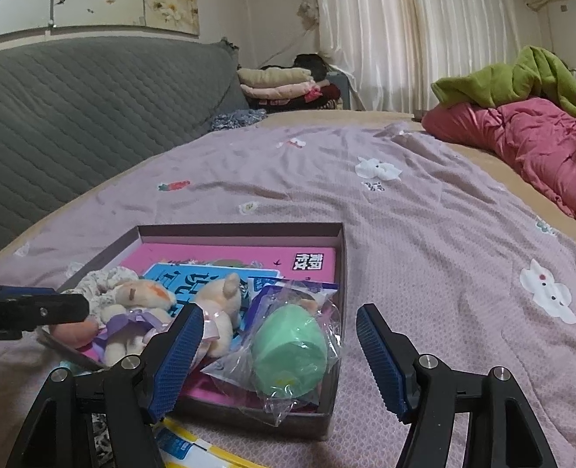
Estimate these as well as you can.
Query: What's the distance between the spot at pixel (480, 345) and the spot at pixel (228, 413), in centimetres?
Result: 19.1 cm
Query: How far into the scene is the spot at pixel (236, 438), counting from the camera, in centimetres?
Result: 12.9 cm
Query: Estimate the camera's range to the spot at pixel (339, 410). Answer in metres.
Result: 0.145 m
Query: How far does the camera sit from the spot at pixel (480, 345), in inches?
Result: 6.4 in
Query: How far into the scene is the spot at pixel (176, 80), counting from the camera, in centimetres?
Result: 105.1 cm
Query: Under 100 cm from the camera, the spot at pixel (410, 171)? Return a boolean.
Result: True
